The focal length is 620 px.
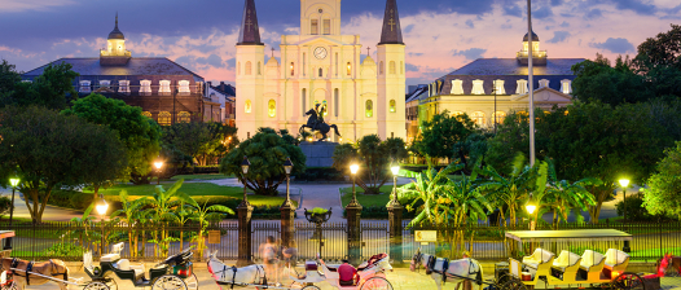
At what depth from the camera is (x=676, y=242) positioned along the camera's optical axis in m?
22.0

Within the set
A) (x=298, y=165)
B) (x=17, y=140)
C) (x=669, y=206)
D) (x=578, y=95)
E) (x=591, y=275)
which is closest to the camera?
(x=591, y=275)

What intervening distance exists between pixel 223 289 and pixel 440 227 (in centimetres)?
729

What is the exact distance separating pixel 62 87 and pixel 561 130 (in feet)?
201

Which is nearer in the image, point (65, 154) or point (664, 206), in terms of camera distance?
point (664, 206)

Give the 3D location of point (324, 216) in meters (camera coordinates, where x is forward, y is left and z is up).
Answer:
(27.39, 0.73, -3.17)

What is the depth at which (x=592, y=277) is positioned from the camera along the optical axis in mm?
13473

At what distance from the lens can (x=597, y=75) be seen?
196 ft

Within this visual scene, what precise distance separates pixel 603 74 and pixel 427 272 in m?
51.6

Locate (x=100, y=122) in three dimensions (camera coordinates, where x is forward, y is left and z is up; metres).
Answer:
(46.27, 18.14, 1.71)

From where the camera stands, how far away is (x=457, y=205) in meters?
19.9

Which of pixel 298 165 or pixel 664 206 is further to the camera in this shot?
pixel 298 165

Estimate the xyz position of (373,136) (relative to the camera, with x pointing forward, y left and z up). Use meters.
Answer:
(44.99, -2.37, 0.61)

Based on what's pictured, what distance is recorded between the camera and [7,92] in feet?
234

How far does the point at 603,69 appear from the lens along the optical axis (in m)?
63.7

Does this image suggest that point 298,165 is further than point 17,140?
Yes

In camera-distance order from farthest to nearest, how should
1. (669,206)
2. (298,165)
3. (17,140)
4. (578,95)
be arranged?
(578,95), (298,165), (17,140), (669,206)

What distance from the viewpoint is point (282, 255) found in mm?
17706

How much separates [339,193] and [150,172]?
73.2 ft

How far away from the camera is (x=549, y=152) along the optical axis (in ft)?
93.6

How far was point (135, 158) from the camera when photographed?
44013mm

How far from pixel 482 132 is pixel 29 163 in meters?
54.9

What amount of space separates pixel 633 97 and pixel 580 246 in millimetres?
42243
